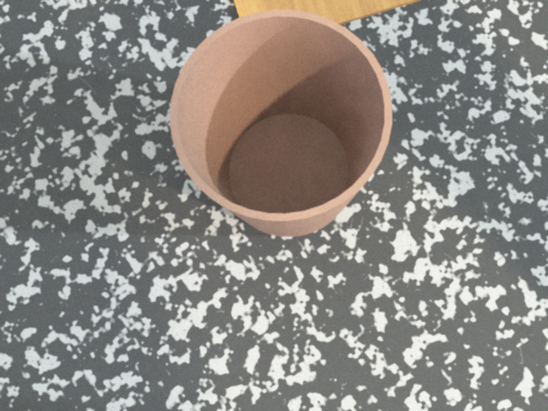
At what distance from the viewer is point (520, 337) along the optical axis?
50.6cm

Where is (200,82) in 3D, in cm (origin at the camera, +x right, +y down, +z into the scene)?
(-3.0, -5.1, 46.6)

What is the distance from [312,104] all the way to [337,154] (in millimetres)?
27

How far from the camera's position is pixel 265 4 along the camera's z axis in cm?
54.8

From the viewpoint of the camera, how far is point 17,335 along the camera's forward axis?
0.52 meters

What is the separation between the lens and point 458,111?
533 millimetres

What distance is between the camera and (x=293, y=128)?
531mm

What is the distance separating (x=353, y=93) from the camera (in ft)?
1.58

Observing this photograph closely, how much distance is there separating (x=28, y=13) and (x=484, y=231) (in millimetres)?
245

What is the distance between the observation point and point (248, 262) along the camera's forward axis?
1.707ft

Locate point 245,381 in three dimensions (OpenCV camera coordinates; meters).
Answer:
(-0.013, 0.079, 0.507)

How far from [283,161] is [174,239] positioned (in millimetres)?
62

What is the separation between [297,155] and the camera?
0.53 meters

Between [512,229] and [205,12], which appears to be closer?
[512,229]

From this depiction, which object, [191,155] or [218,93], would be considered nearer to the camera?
[191,155]

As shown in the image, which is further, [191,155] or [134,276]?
[134,276]

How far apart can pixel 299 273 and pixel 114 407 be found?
0.10 metres
